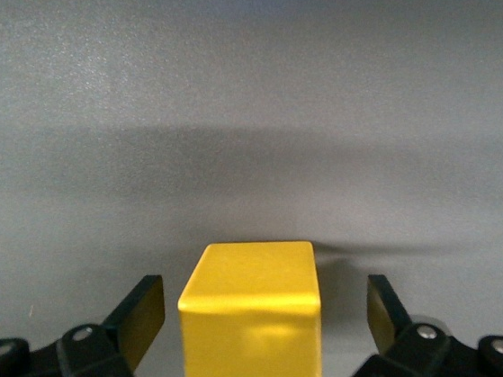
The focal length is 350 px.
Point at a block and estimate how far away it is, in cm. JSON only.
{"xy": [249, 301], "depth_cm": 11.5}
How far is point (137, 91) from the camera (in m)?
0.152
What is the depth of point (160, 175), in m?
0.159
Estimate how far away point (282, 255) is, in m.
0.147
